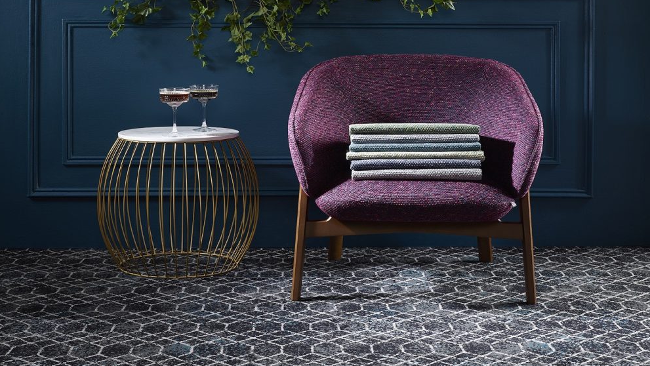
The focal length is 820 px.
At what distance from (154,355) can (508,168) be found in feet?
4.41

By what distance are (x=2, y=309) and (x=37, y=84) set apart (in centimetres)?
113

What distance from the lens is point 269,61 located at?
3390 mm

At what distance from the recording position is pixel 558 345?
2278 millimetres

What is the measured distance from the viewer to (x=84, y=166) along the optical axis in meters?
3.41

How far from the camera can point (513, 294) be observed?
2.76 meters

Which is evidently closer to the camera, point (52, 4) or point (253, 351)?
point (253, 351)

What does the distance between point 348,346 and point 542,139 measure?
3.02 feet

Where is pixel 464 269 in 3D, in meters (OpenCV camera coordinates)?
(0.52, 0.33, 3.09)

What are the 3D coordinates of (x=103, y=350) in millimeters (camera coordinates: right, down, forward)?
(-596, 450, 2218)

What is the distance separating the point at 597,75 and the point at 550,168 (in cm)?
43

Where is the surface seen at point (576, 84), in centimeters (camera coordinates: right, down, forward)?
(104, -41, 341)

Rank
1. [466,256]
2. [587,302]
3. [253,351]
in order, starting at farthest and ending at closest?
[466,256], [587,302], [253,351]

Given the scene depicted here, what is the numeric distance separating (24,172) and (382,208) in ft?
5.49

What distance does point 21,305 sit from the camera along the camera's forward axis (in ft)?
8.59

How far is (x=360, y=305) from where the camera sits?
264 centimetres

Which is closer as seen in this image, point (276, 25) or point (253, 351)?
point (253, 351)

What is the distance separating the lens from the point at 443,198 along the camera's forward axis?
253 cm

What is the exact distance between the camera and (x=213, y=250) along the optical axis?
3404 mm

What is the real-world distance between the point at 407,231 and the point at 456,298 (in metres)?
0.33

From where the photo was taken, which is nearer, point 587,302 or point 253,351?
point 253,351

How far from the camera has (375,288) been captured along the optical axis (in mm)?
2848

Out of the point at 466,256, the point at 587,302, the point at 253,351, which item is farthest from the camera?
the point at 466,256
